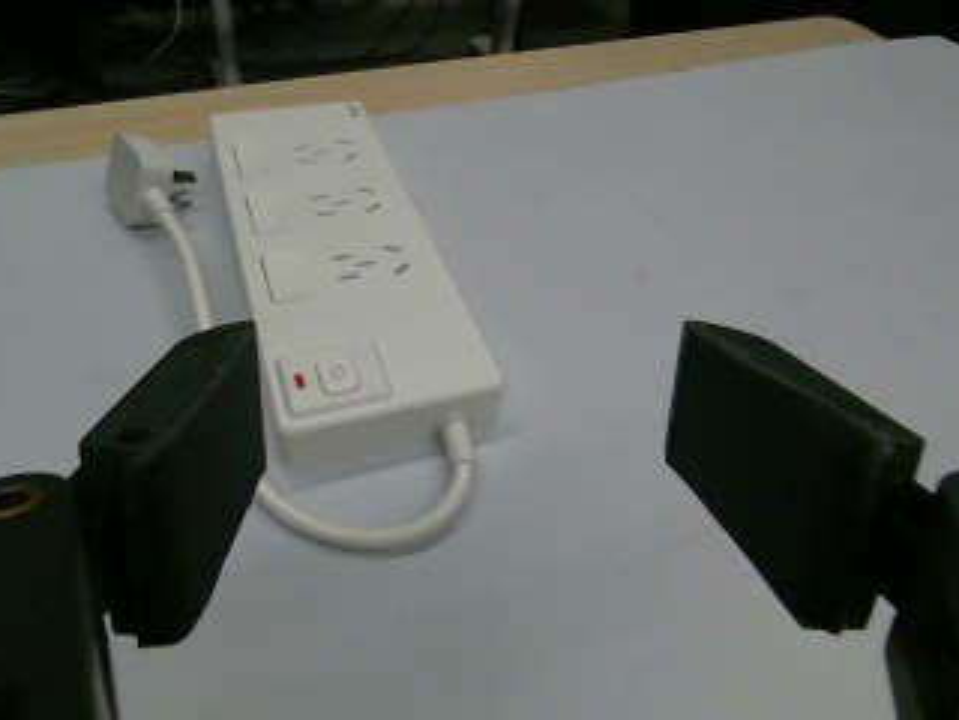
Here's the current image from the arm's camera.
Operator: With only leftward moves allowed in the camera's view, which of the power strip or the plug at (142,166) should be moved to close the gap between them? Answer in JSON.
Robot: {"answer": "the power strip"}
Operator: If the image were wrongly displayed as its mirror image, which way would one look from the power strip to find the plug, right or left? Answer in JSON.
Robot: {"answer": "right"}
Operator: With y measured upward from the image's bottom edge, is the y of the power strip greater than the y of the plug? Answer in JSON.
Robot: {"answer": "no"}
